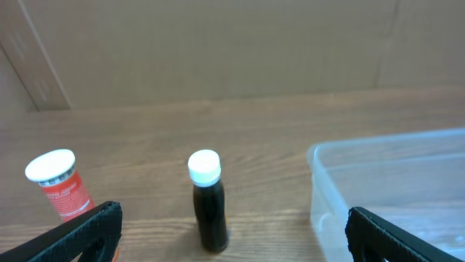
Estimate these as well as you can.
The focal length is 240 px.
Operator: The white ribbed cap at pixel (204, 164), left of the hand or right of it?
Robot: Confirmed: left.
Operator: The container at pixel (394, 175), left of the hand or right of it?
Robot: Confirmed: right.
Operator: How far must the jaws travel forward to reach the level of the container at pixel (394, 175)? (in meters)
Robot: Roughly 0.161m ahead of the tips.
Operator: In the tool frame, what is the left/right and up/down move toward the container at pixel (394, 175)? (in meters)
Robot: Shift 0.196m right and 0.100m down.
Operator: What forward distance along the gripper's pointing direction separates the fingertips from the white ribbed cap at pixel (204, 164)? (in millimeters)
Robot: The white ribbed cap at pixel (204, 164): 109mm.
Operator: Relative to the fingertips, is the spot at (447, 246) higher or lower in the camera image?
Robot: The spot at (447, 246) is lower in the camera image.
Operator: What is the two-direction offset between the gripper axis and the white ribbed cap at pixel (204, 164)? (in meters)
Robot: Move the gripper 0.026m left and 0.050m down.
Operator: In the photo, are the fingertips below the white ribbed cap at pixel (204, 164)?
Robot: Yes.
